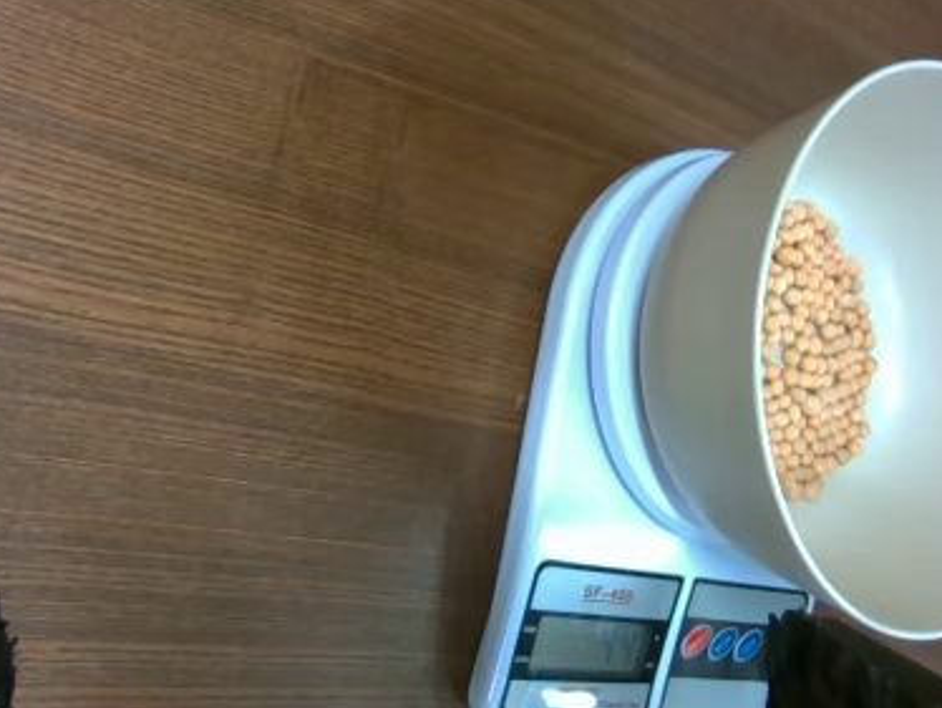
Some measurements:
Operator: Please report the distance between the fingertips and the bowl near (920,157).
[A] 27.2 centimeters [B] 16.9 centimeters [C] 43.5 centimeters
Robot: A
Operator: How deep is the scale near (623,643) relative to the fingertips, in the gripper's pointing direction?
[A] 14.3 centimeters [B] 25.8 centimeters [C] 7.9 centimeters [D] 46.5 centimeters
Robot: A
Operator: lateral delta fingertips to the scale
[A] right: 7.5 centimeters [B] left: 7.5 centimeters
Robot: A
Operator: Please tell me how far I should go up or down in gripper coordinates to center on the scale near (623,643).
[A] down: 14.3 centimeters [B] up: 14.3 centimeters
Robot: A
